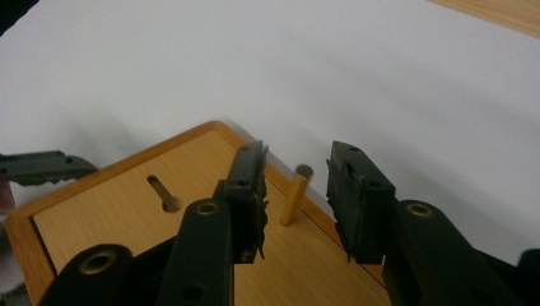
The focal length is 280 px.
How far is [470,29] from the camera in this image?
18.1 centimetres

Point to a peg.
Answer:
[293, 194]

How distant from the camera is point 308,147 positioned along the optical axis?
0.18 meters

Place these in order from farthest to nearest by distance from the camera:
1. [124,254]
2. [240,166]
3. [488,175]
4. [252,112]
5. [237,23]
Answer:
[237,23]
[252,112]
[488,175]
[240,166]
[124,254]

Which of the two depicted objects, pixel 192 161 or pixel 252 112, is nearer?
pixel 192 161

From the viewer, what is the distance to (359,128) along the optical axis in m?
0.18

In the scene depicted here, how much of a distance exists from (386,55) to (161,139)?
0.18 metres

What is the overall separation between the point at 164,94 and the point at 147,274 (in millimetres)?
200

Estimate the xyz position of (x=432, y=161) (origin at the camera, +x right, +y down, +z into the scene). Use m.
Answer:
(0.094, 0.005, 0.160)

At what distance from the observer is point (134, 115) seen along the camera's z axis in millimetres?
234

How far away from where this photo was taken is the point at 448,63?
0.18 m

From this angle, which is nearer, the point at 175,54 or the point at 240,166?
the point at 240,166

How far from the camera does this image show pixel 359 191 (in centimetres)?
7.2

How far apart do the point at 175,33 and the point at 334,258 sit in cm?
23.6

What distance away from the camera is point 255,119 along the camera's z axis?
20.1 cm

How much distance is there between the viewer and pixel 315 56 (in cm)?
20.7

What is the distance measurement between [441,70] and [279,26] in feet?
0.41

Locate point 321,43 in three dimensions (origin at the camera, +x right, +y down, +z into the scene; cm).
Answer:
(3.9, -8.2, 20.9)
